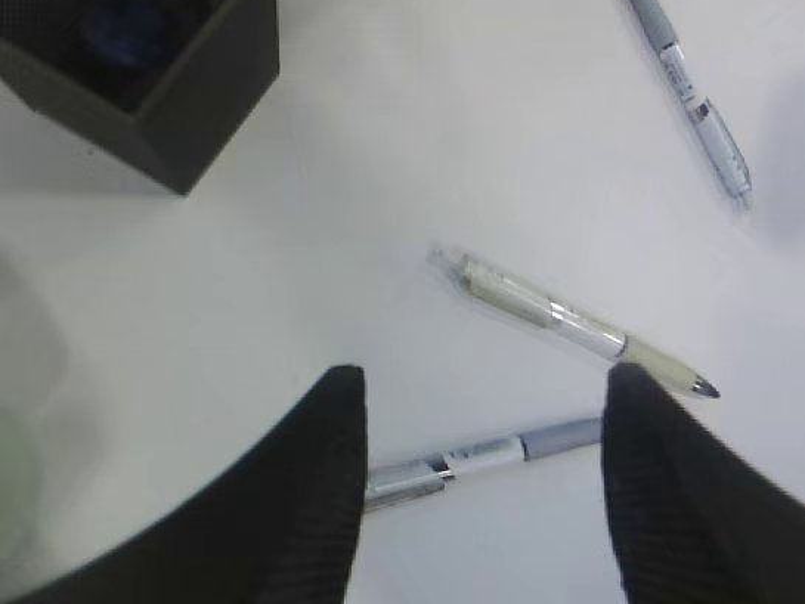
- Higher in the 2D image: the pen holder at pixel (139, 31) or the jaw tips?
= the pen holder at pixel (139, 31)
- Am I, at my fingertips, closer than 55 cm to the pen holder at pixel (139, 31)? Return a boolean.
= true
